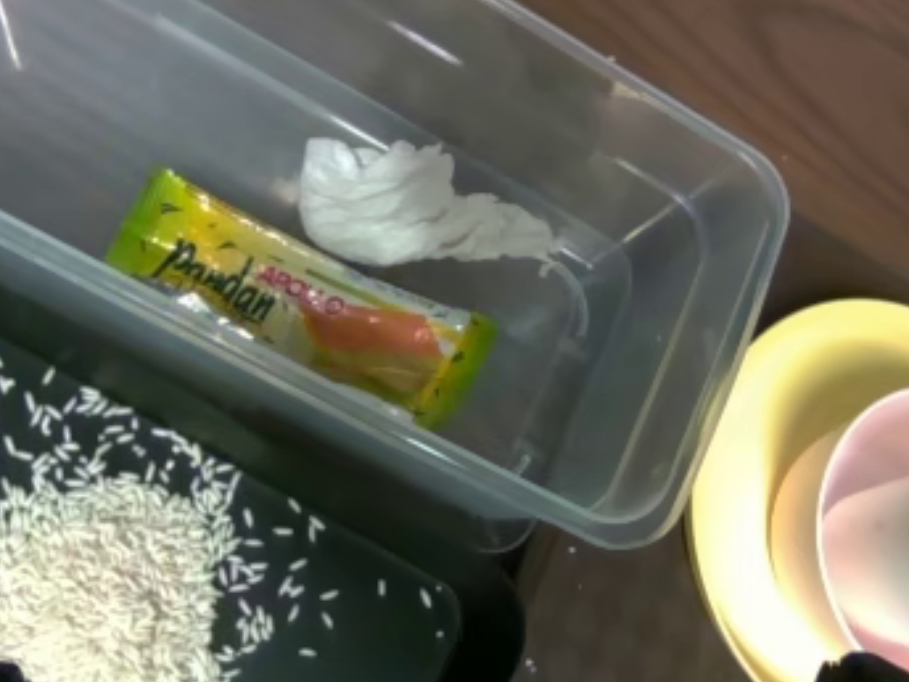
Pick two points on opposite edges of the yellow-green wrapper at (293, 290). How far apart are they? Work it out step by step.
Real size ≈ 13.2 cm
Edges: (135, 211), (471, 379)
Apparent size = sqrt((471 - 135)^2 + (379 - 211)^2) = 376 px
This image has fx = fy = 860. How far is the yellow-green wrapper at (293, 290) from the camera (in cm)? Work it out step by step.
Distance from the camera = focal length * real size / apparent size = 860 * 13.2 / 376 = 30.2 cm
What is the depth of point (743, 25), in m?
0.404
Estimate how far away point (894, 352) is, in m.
0.369
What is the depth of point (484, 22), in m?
0.259
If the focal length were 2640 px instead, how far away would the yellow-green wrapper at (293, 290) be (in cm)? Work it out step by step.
Distance from the camera = focal length * real size / apparent size = 2640 * 13.2 / 376 = 92.7 cm
